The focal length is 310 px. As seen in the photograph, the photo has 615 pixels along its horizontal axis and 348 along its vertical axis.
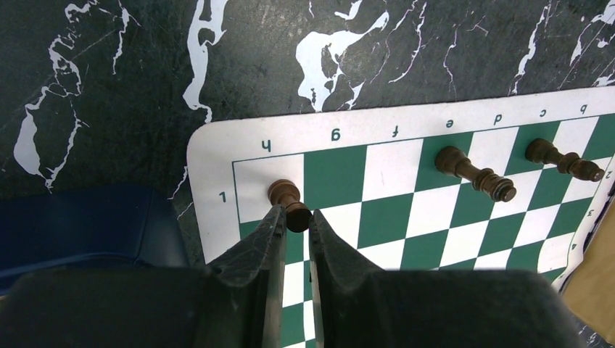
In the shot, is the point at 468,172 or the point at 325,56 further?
the point at 468,172

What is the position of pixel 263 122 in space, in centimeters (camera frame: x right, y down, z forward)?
(-1.8, -2.6, 15.2)

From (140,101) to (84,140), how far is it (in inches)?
1.16

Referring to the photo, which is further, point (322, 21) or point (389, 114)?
point (389, 114)

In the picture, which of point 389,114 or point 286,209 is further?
point 389,114

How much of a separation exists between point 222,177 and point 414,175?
0.380 feet

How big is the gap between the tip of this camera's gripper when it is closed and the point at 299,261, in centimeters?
5.9

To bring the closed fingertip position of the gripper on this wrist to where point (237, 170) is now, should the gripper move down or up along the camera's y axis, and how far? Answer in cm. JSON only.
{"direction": "up", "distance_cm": 2.1}

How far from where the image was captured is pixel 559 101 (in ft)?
0.668

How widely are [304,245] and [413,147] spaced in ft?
0.288

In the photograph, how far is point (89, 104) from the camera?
12.8cm

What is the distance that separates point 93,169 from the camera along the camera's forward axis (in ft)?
0.456

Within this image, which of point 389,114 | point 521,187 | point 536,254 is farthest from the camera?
point 536,254

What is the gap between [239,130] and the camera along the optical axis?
150 millimetres

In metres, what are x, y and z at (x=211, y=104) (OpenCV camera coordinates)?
(-0.041, -0.033, 0.142)

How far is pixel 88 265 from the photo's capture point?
10.0cm

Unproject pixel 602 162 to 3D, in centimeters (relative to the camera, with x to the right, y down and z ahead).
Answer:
(24.0, -1.1, 24.7)

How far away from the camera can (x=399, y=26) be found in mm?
152

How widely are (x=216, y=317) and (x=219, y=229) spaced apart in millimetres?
134

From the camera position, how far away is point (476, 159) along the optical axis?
0.204m

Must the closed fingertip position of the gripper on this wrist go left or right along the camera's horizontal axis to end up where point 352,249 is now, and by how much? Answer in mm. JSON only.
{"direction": "right", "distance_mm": 17}

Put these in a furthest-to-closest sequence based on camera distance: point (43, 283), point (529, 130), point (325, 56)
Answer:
1. point (529, 130)
2. point (325, 56)
3. point (43, 283)

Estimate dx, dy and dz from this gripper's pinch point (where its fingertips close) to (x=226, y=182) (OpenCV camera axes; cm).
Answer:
(-3.6, -1.5, 1.0)

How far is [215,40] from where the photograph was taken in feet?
0.431

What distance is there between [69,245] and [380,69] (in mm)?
152

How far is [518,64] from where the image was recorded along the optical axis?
0.183m

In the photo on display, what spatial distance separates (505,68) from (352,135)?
0.101 metres
